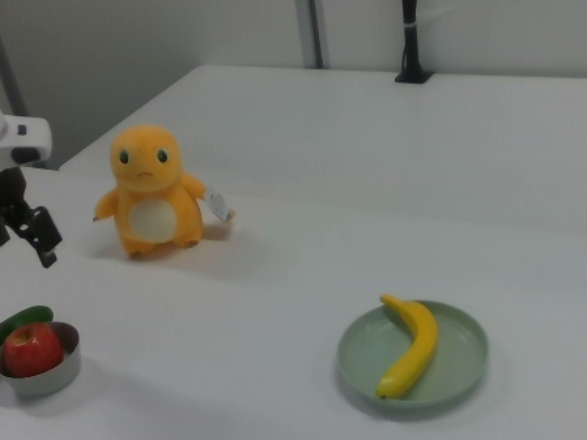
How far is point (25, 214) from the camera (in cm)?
103.4
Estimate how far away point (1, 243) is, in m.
1.138
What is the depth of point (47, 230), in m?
1.044
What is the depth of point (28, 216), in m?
1.032
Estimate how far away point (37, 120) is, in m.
1.012
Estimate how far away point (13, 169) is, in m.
1.008
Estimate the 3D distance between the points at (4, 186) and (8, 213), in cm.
5.3
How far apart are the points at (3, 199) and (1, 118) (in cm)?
10.7
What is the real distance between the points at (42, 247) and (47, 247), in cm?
0.7
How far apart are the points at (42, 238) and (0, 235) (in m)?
0.127
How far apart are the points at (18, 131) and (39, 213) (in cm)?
11.0
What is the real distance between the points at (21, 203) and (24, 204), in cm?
0.5
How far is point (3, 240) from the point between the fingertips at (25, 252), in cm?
4.3
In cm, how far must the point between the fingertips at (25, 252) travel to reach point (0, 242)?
4.3
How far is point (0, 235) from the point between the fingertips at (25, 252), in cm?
4.5
